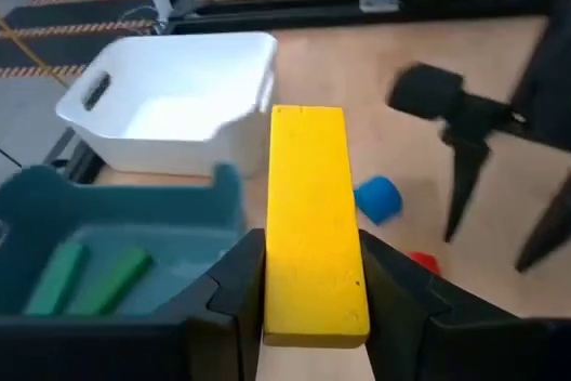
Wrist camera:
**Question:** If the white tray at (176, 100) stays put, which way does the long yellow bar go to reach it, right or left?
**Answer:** Left

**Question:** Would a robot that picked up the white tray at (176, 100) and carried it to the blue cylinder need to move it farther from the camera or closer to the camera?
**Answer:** Closer

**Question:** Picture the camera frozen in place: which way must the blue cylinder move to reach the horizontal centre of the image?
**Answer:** Left

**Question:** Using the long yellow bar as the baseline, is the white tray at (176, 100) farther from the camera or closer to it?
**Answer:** Farther

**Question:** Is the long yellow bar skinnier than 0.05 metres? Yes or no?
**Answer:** Yes

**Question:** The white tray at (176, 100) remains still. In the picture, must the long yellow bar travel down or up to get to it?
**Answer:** Up

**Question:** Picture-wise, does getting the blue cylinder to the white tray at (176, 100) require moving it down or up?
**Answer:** Up

